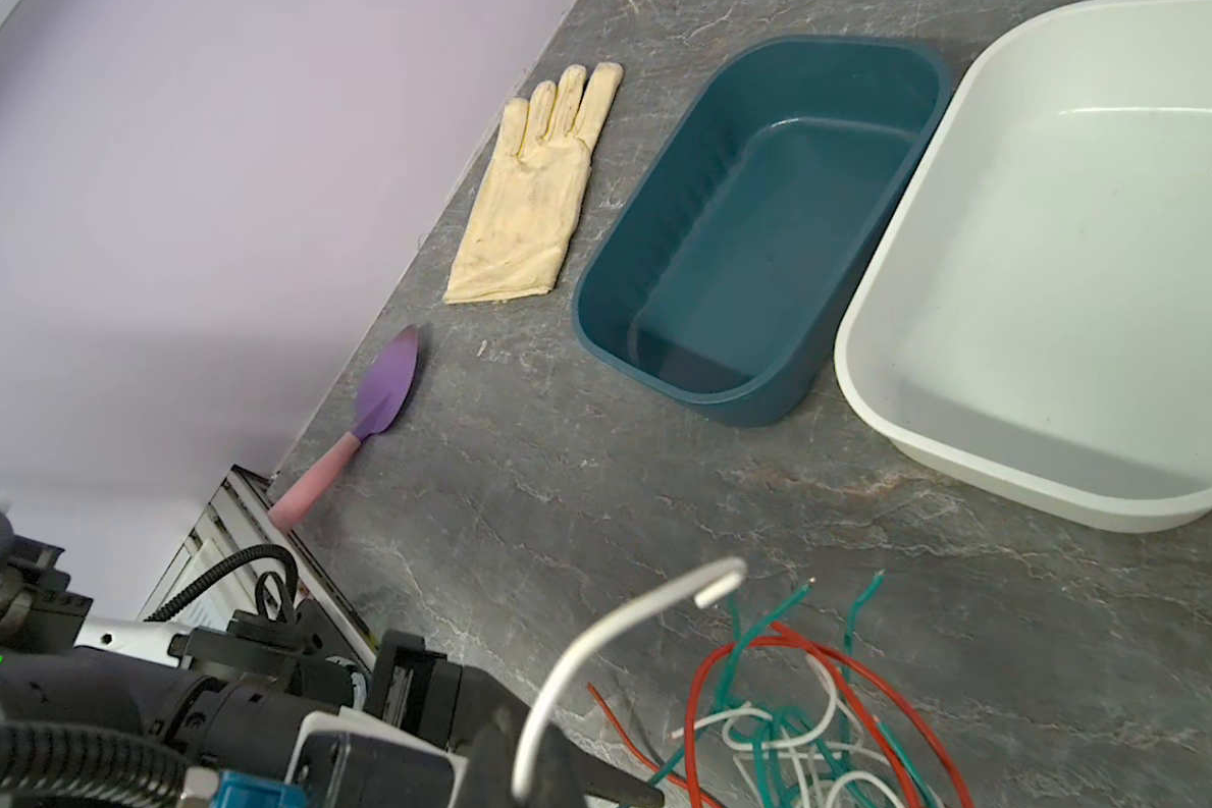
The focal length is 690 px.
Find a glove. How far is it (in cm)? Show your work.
Position in the image: (521, 224)
Endpoints: (496, 300), (574, 65)
Apparent size = √((574 - 496)² + (300 - 65)²) = 248 px
Real size ≈ 24.5 cm
Distance = focal length · real size / apparent size = 690 · 24.5 / 248 = 68.2 cm
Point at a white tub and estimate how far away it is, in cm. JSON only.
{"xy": [1106, 297], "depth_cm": 34.7}
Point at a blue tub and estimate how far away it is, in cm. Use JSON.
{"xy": [725, 271], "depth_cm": 48.7}
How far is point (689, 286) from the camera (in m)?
0.499
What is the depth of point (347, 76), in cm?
68.7
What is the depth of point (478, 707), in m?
0.216
